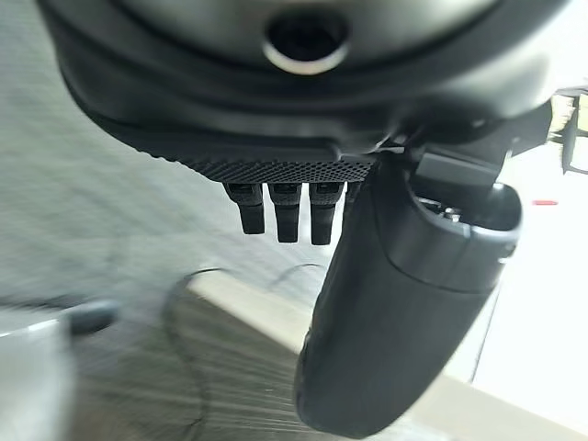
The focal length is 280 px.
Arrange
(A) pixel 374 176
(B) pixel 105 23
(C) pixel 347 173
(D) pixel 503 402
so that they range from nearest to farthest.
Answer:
(B) pixel 105 23
(A) pixel 374 176
(C) pixel 347 173
(D) pixel 503 402

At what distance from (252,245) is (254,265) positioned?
0.189 feet

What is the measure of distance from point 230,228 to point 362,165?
0.687 meters

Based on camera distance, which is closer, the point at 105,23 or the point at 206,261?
the point at 105,23

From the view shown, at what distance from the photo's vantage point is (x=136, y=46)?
1.70 inches

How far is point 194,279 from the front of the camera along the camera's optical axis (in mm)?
663

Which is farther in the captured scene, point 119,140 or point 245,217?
point 245,217

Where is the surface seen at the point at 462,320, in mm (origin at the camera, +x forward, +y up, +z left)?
(63, -20, -36)

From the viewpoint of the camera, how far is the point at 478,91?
0.149 feet

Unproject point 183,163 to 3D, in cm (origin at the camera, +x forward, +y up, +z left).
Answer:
(7.4, 1.8, 3.3)

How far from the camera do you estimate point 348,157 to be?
0.231 feet

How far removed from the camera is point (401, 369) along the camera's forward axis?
74 mm

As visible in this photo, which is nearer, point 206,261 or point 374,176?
point 374,176

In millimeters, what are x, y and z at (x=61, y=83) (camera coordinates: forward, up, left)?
(475, 257, 425)

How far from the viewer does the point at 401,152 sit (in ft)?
0.201

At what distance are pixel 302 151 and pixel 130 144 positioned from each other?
0.125 feet

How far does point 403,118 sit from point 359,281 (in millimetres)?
38

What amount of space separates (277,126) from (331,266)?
0.043m

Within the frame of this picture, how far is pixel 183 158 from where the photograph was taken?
6.6cm

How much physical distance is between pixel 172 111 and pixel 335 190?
0.285 ft

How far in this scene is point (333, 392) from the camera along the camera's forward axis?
0.084 metres

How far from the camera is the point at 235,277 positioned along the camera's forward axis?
76.1cm

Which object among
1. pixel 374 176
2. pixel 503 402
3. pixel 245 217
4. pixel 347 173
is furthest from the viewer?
pixel 503 402
